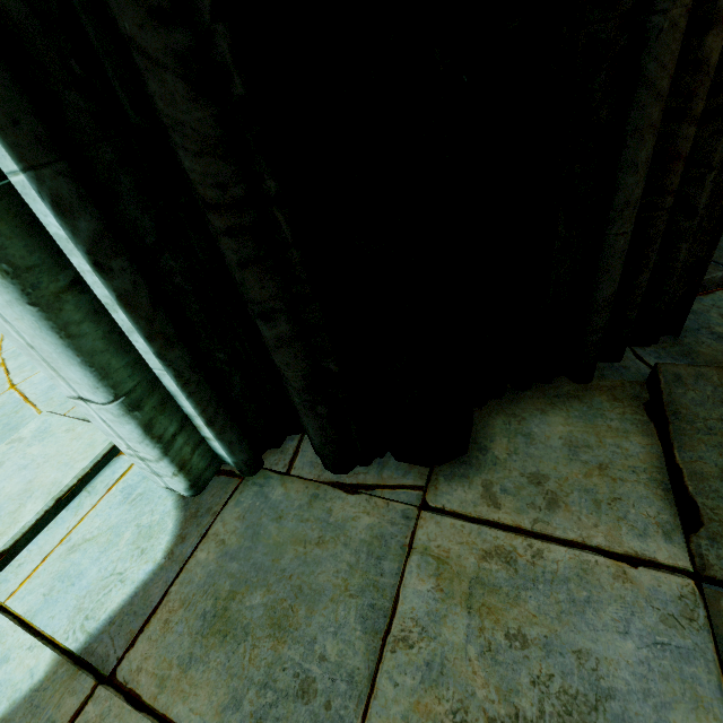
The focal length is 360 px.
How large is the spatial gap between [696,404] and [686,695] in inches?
34.8

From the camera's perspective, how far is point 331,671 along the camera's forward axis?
1.03m

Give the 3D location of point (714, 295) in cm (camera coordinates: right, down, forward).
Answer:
(187, -35, 191)

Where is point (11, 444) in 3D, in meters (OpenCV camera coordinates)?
(-1.99, 0.47, 2.06)

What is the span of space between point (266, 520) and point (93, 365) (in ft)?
2.73

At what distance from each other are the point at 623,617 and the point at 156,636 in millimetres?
1414

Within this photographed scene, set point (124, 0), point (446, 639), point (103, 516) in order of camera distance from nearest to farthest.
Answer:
1. point (124, 0)
2. point (446, 639)
3. point (103, 516)

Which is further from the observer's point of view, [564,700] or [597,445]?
[597,445]

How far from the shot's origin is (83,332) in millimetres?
1126

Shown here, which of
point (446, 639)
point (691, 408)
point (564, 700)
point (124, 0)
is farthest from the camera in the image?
point (691, 408)

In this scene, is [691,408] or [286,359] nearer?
[286,359]

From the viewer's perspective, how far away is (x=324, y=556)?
4.20 ft

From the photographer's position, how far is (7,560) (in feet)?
5.02

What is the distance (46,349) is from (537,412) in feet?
5.83

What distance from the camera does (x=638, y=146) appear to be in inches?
40.4

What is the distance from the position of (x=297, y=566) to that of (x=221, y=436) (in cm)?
56

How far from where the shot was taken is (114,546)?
1.50 metres

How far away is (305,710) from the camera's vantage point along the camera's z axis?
98 cm

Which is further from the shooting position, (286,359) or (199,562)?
(199,562)

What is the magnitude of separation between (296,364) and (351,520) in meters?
0.65

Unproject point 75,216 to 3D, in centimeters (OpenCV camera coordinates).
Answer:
(-72, -36, 91)

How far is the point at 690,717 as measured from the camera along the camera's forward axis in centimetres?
81

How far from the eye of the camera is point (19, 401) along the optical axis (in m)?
2.55
